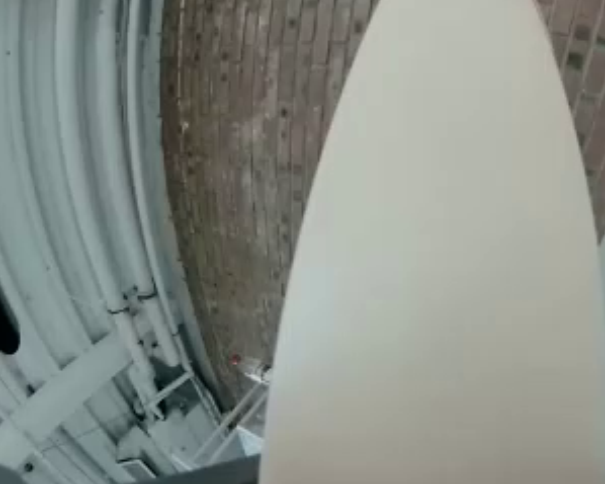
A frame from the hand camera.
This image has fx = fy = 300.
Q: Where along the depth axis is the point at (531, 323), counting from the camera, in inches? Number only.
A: 1.9
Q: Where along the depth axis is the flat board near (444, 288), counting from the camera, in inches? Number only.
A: 2.3
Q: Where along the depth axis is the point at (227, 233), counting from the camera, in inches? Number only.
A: 57.9
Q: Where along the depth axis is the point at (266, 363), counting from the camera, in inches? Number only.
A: 66.9
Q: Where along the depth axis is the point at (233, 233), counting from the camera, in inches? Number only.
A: 56.9
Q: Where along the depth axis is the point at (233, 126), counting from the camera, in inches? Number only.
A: 49.2
